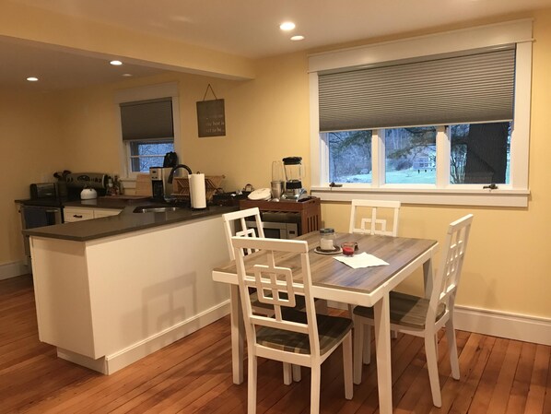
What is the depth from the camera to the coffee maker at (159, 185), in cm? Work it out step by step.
Opposite edges: (161, 166), (161, 199)
Real size parallel to the image plane ≈ 33.2 cm
Apparent size = 199 − 166 = 33 px
Focal length ≈ 450 px
Depth = focal length × real size / apparent size = 450 × 33.2 / 33 = 452.7 cm
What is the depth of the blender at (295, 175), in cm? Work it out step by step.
Opposite edges: (293, 156), (294, 199)
Real size parallel to the image plane ≈ 36.0 cm
Apparent size = √((294 − 293)² + (199 − 156)²) = 43 px
Depth = focal length × real size / apparent size = 450 × 36.0 / 43 = 376.7 cm
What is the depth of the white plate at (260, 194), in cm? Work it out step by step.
Opposite edges: (247, 196), (271, 196)
Real size parallel to the image plane ≈ 20.0 cm
Apparent size = 271 − 247 = 24 px
Depth = focal length × real size / apparent size = 450 × 20.0 / 24 = 375.0 cm
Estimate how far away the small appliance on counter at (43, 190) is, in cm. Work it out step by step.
Opposite edges: (29, 191), (57, 190)
Real size parallel to the image plane ≈ 32.9 cm
Apparent size = √((57 − 29)² + (191 − 190)²) = 28 px
Depth = focal length × real size / apparent size = 450 × 32.9 / 28 = 528.8 cm
